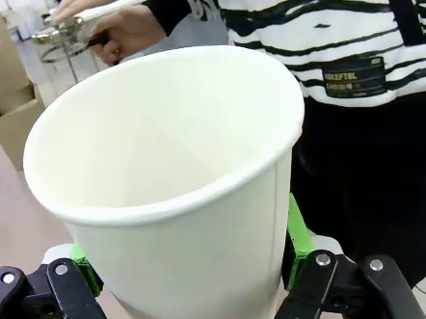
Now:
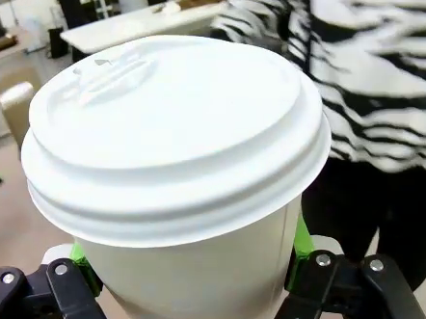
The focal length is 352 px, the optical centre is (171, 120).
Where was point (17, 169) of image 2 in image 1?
out of view
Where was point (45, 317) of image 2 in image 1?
on the gripper
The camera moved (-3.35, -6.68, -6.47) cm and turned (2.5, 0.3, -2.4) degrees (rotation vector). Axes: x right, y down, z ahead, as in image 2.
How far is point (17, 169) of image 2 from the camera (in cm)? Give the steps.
In image 1: out of view, so can't triangulate
Depth ≈ 70.5 cm
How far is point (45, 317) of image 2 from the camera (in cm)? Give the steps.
In image 1: it moves with the camera, so can't triangulate
Depth ≈ 9.4 cm
